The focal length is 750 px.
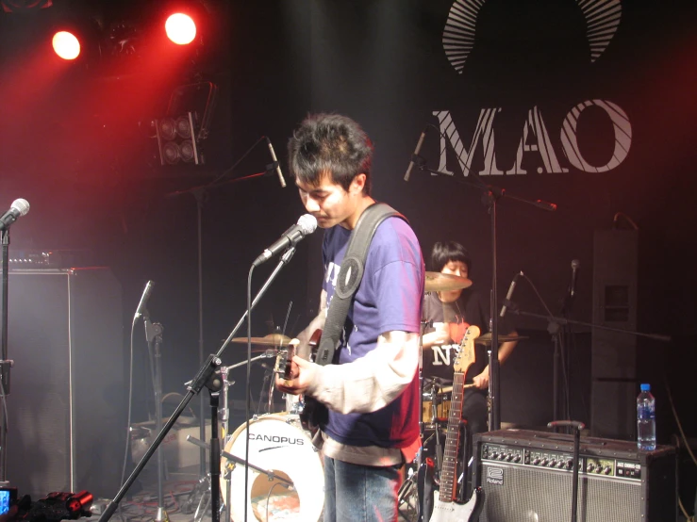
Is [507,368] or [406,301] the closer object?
[406,301]

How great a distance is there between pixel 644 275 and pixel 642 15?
1881 millimetres

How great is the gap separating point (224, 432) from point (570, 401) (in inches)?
101

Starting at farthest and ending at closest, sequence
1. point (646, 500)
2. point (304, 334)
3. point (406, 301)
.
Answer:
point (646, 500)
point (304, 334)
point (406, 301)

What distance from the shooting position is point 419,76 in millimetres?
6039

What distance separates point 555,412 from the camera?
5.29 m

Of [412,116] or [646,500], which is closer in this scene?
[646,500]

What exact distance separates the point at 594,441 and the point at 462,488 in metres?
1.13

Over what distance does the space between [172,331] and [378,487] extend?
181 inches

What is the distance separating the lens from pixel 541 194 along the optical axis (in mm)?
5676

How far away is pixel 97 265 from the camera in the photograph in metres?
6.34

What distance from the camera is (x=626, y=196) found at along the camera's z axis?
5.43 m

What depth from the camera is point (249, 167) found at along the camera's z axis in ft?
19.8

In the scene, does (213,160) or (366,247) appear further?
(213,160)

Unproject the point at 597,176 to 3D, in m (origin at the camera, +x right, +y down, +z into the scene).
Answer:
(1.83, -0.62, 5.52)

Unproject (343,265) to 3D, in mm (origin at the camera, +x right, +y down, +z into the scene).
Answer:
(-14, 13, 2291)

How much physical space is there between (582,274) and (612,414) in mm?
1133

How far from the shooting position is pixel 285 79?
19.8 ft

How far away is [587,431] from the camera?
210 inches

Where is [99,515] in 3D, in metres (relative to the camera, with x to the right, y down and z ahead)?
(-1.63, 1.67, 4.91)

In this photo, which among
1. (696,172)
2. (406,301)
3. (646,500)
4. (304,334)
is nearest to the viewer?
(406,301)

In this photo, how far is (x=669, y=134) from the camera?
5305mm

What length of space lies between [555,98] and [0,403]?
4.55 m
